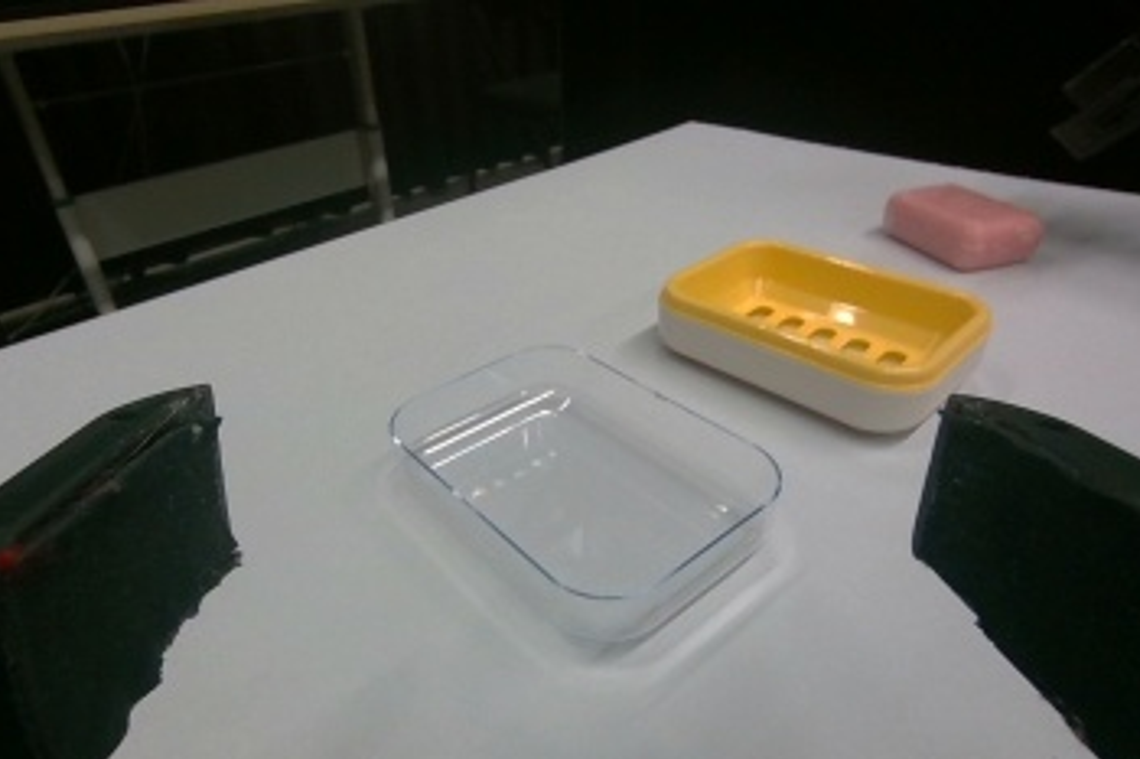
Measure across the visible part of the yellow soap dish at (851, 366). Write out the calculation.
Physical size ≈ 13.0 cm
Edges: (662, 292), (961, 374)
Size in the image = √((961 - 662)² + (374 - 292)²) = 310 px
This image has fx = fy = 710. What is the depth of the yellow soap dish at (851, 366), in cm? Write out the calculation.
Depth = focal length · physical size / size in the image = 710 · 13.0 / 310 = 29.8 cm
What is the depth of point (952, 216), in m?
0.425
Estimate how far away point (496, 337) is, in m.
0.392
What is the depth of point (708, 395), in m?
0.332
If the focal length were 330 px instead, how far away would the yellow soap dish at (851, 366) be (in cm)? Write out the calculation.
Depth = focal length · physical size / size in the image = 330 · 13.0 / 310 = 13.8 cm
